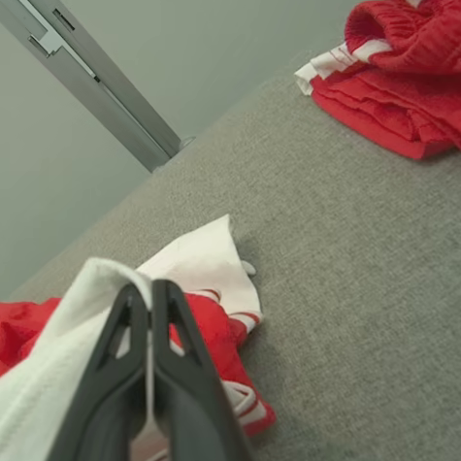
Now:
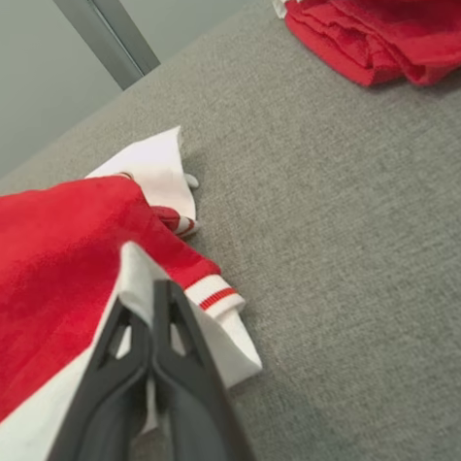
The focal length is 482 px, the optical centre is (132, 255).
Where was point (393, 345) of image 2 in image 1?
out of view
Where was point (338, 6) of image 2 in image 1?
[367, 81]
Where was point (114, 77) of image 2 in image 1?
[141, 162]
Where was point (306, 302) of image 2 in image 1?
[401, 397]
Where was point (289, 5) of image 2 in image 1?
[314, 82]
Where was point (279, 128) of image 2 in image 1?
[331, 207]
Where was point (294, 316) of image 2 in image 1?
[391, 414]
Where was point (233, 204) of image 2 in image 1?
[297, 290]
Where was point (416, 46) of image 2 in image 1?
out of view
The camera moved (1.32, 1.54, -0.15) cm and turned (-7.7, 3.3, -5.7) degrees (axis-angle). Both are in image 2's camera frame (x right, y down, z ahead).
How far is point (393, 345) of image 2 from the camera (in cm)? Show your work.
In image 1: out of view, so can't triangulate
Depth by eye ≈ 13.4 cm
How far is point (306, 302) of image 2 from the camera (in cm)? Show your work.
In image 1: (401, 397)
Lens distortion: small
With the camera's turn undone = (401, 397) rotated by (7.7, -3.3, 5.7) degrees = (347, 349)
Shift in y = 349 − 302 = 47 px
Pixels from centre = 349 − 255 = 94 px
Depth = (focal length × move down − pixels from centre × move ahead) / shift = (482 × 1.54 − 94 × (-0.15)) / 47 = (742.28 − (-14.1)) / 47 = 756.38 / 47 = 16.1 cm
